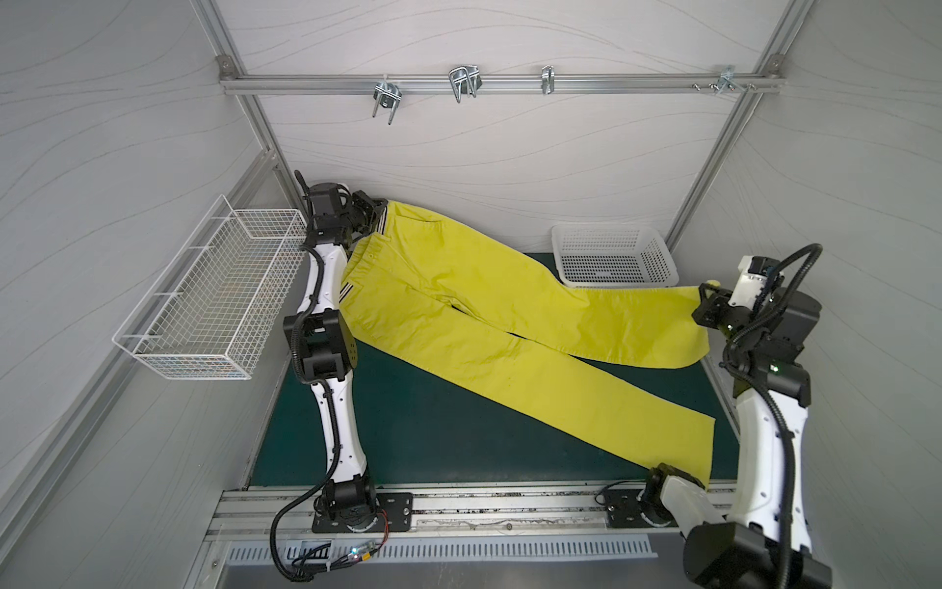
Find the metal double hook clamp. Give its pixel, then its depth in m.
(465, 79), 0.782 m
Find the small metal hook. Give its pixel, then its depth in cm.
(548, 79), 80.3 cm
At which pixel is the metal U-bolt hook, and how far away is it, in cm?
(388, 94), 80.2 cm
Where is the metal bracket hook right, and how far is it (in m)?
(727, 81), 0.777 m
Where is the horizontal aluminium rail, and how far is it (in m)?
(229, 84), 0.787 m
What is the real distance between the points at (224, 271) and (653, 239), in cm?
117.8
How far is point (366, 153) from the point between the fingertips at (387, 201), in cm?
15.7
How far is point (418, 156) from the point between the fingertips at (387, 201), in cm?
15.8
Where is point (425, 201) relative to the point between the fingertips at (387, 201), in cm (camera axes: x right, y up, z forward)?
7.6, 3.9, 15.4
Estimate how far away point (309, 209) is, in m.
0.767
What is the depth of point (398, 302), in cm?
109.7
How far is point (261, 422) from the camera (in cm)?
92.4
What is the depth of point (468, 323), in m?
1.052
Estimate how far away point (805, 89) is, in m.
0.759
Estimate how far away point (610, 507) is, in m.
0.752
